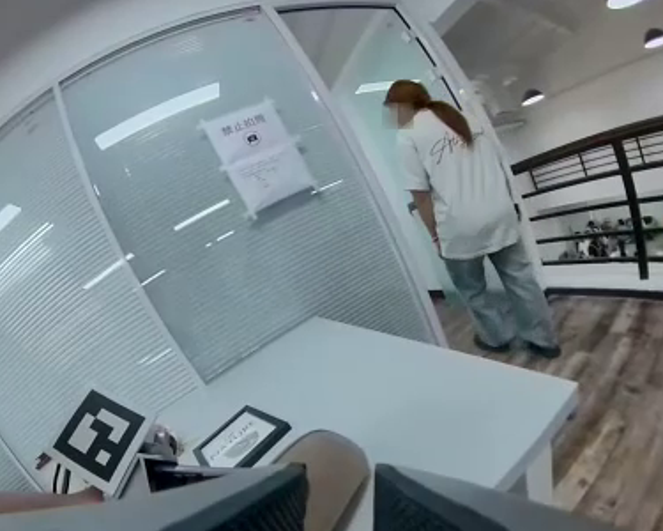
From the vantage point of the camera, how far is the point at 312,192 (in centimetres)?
122.1

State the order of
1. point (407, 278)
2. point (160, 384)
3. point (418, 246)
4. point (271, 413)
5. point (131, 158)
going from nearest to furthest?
point (271, 413) < point (160, 384) < point (131, 158) < point (407, 278) < point (418, 246)

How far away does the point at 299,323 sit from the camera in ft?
3.689

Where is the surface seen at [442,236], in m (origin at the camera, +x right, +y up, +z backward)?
(0.504, 0.147, -1.194)

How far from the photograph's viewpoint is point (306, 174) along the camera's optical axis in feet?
3.988

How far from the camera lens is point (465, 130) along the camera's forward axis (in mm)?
1087

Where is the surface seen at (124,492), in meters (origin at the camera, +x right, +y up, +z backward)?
(-0.132, -0.129, -0.101)

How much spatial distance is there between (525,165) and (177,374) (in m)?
2.456

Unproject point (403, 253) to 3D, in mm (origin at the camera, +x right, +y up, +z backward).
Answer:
(358, 64, -1323)

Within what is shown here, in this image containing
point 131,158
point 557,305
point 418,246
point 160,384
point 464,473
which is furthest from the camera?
point 418,246

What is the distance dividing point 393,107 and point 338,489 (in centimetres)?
145.9

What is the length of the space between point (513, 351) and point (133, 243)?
199.9 cm

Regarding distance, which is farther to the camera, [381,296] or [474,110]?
[474,110]

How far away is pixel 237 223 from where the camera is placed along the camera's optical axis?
1.099 metres

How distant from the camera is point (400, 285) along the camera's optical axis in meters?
1.316

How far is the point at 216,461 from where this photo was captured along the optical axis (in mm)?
352

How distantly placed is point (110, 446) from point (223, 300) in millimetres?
967

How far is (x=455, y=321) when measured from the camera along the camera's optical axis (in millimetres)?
2034

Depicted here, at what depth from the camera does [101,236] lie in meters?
0.909

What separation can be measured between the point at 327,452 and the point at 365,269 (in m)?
1.068

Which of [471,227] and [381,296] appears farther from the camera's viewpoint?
[381,296]

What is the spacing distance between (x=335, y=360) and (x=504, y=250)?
3.481 feet

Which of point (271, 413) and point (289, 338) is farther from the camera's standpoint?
point (289, 338)
